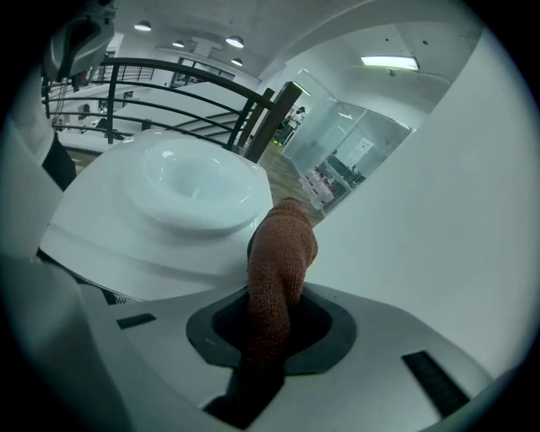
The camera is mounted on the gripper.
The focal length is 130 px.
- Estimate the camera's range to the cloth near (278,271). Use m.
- The camera is 0.077 m from the cloth near (278,271).
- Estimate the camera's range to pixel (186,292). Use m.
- The camera is 0.084 m from pixel (186,292).
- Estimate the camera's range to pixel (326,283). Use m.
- The camera is 0.245 m from pixel (326,283).
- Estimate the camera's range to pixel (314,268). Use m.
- The camera is 0.281 m from pixel (314,268).
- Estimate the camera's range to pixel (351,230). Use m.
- The camera is 0.230 m from pixel (351,230).
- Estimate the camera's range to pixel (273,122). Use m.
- The camera is 1.057 m from pixel (273,122).
